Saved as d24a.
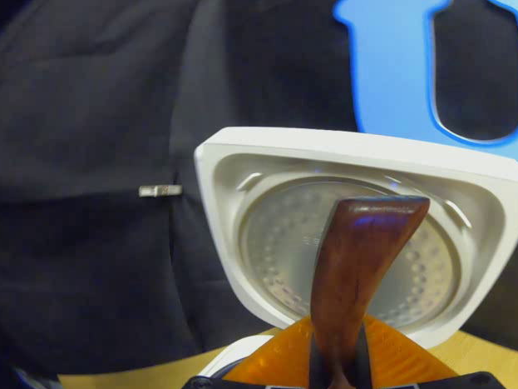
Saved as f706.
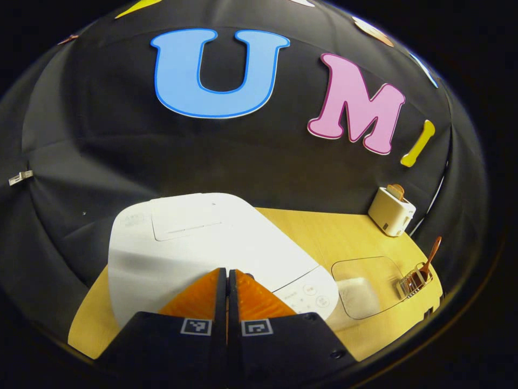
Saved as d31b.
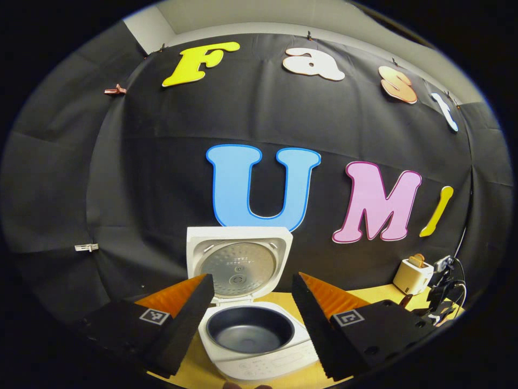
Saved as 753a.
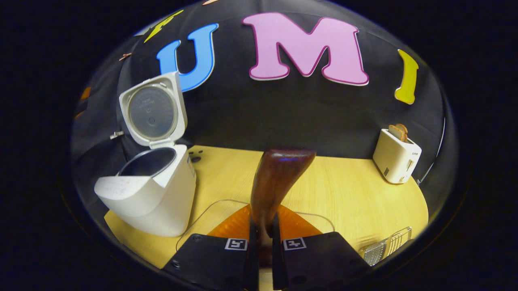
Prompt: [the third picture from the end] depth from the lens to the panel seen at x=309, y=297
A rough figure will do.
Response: Around 13 centimeters.

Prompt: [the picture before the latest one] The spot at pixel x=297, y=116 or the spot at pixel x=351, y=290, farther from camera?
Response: The spot at pixel x=351, y=290.

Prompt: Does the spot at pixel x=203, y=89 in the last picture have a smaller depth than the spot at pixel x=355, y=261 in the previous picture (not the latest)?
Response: Yep.

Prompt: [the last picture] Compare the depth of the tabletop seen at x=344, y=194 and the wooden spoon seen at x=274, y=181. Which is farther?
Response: The tabletop.

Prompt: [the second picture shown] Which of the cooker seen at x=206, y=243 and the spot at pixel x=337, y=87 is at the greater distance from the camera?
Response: The spot at pixel x=337, y=87.

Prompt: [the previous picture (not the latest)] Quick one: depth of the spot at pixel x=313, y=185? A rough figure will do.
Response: Around 48 centimeters.

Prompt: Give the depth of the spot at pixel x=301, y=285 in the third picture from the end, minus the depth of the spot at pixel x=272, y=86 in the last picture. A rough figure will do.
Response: -23 centimeters.

